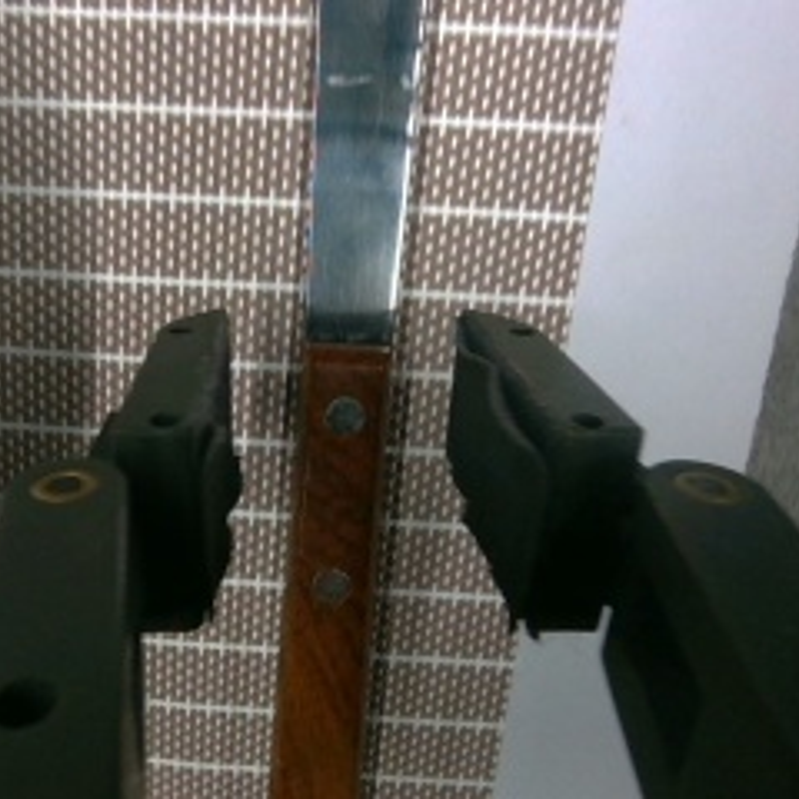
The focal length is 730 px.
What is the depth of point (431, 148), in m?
0.106
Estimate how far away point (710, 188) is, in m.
0.106
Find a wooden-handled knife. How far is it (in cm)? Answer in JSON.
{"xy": [337, 630], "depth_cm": 11.1}
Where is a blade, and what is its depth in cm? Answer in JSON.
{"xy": [357, 61], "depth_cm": 10.1}
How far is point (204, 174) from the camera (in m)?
0.109
